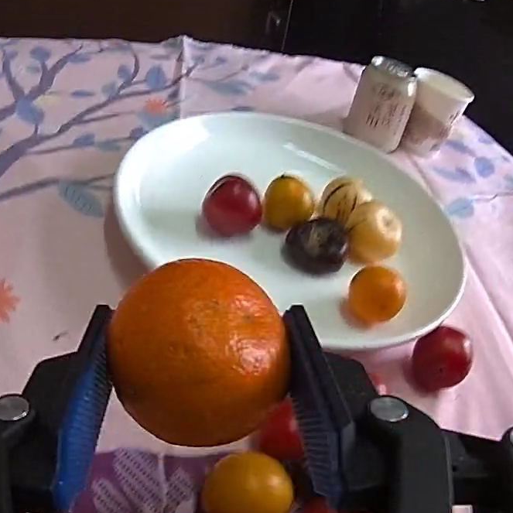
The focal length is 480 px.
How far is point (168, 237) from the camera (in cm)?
31.1
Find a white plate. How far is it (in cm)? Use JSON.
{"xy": [164, 179], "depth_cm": 35.3}
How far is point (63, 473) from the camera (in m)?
0.063
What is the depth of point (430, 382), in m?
0.243
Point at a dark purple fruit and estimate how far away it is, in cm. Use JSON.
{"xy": [314, 245], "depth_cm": 30.5}
